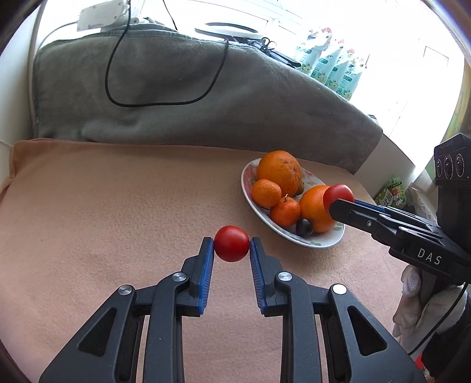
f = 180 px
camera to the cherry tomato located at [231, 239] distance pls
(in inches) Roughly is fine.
4 inches
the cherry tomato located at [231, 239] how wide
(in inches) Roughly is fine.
1 inch
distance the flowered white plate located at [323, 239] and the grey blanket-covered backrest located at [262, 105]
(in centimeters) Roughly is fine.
22 centimeters
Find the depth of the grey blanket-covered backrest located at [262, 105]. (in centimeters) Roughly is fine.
26 centimeters
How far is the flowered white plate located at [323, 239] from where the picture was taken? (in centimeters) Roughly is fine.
21 centimeters
